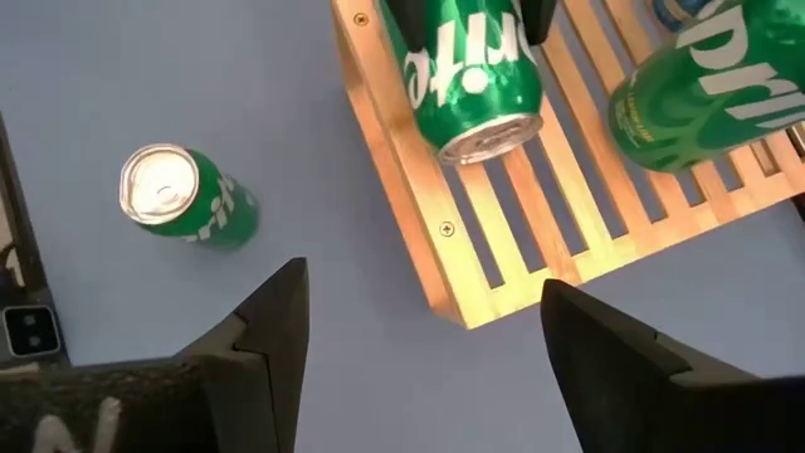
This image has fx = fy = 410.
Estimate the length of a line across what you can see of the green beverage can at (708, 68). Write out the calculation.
True span ~ 5.9 cm
Edges: (691, 24), (738, 144)
Span in pixels = sqrt((738 - 691)**2 + (144 - 24)**2) = 129 px
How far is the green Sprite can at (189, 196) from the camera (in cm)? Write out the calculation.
True span ~ 6.0 cm
Edges: (180, 237), (199, 153)
Span in pixels = sqrt((199 - 180)**2 + (237 - 153)**2) = 86 px
Depth = focal length * true span / span in pixels = 410 * 6.0 / 86 = 28.6 cm
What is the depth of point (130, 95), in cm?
39.6
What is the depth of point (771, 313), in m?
0.39
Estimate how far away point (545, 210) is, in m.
0.23
